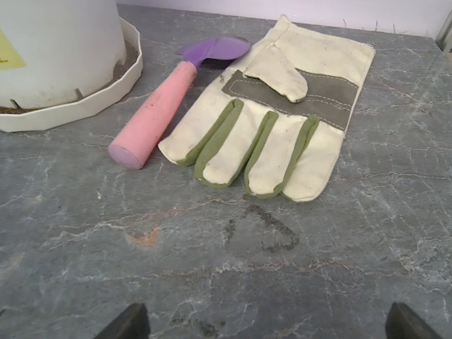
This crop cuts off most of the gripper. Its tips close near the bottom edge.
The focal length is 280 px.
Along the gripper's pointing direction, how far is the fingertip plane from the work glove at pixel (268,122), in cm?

16.5

